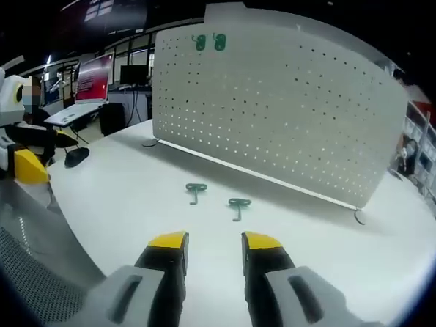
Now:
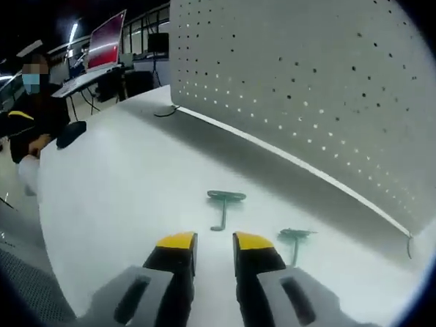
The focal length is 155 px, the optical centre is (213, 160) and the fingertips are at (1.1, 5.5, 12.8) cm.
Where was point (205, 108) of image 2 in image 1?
[181, 141]
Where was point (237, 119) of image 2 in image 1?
[207, 149]
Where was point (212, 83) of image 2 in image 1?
[185, 124]
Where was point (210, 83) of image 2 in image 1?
[184, 124]
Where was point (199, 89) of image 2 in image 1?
[175, 128]
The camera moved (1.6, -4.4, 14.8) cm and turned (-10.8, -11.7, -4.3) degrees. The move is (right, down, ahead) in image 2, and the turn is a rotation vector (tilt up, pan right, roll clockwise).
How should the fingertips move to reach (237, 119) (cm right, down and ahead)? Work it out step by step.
In image 1: (207, 149)
Lens distortion: small
Corrected for the turn = (207, 149) rotated by (10.8, 11.7, 4.3) degrees = (241, 119)
Shift in x = 241 - 237 = 4 px, too small to triangulate
Depth by eye: about 27.3 cm
Right of the camera: about 4.4 cm
Down from the camera: about -7.3 cm
Offset = (right, down, depth) - fingertips = (4.4, -7.3, 27.3) - (1.1, 5.5, 12.8) = (3.3, -12.8, 14.5) cm
Between the fingers? no
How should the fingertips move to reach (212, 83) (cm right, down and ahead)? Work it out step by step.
In image 1: (185, 124)
Lens distortion: small
Corrected for the turn = (185, 124) rotated by (10.8, 11.7, 4.3) degrees = (220, 91)
Shift in x = 220 - 212 = 8 px, too small to triangulate
Depth by eye: about 26.3 cm
Right of the camera: about -0.2 cm
Down from the camera: about -14.2 cm
Offset = (right, down, depth) - fingertips = (-0.2, -14.2, 26.3) - (1.1, 5.5, 12.8) = (-1.3, -19.7, 13.5) cm
Between the fingers? no
